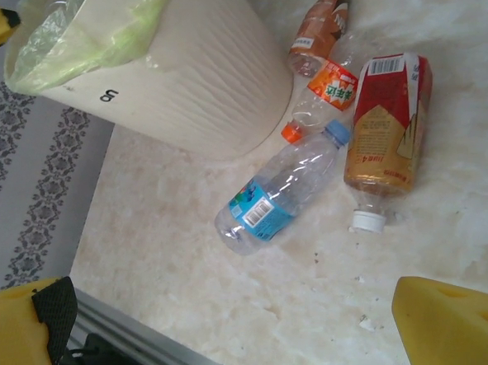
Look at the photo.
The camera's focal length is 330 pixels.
**Question:** Would a gripper entering from the right border of the photo reach the orange-labelled bottle located at [329, 92] sooner than one entering from the left border?
**Answer:** Yes.

**Question:** Which half of the photo could be discarded by mistake without losing the brown bottle located at [322, 30], right or left?
**Answer:** Left.

**Question:** With sorted(objs, key=lambda o: o.x), would the brown bottle located at [322, 30] appear before or after a detection at the image's centre column?
**Answer:** After.

